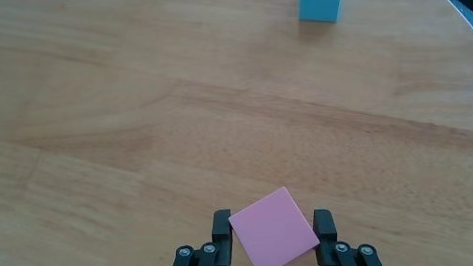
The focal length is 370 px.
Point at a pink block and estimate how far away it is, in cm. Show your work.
Pixel: (274, 233)
Edge pixels: (256, 202), (290, 261)
Size in pixels = sqrt((290 - 256)**2 + (261 - 202)**2) = 68 px
Real size ~ 3.0 cm
Distance = focal length * real size / size in pixels = 370 * 3.0 / 68 = 16.3 cm
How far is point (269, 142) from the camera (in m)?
0.239
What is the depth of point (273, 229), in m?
0.164
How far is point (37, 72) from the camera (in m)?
0.288
